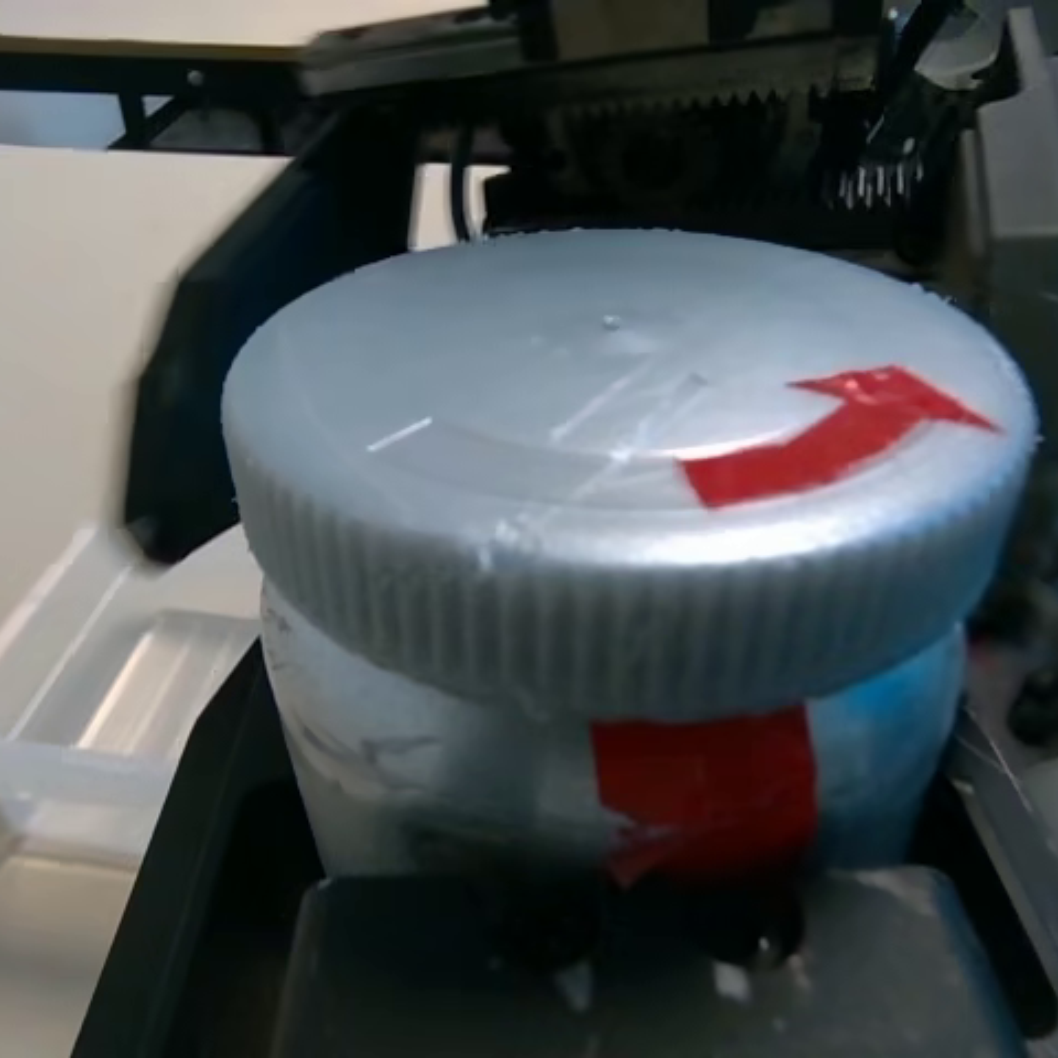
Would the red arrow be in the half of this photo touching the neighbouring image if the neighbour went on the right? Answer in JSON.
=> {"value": "yes"}
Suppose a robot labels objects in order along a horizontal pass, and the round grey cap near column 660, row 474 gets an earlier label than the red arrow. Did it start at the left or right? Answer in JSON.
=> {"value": "left"}
